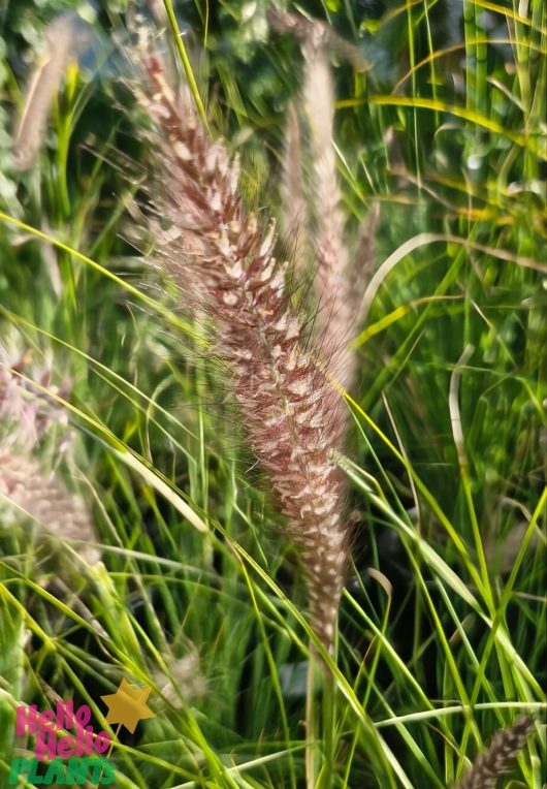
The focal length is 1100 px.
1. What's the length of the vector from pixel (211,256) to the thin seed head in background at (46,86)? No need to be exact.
21 cm.
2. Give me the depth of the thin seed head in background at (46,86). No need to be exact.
53 cm.
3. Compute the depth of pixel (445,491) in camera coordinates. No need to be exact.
54 cm.
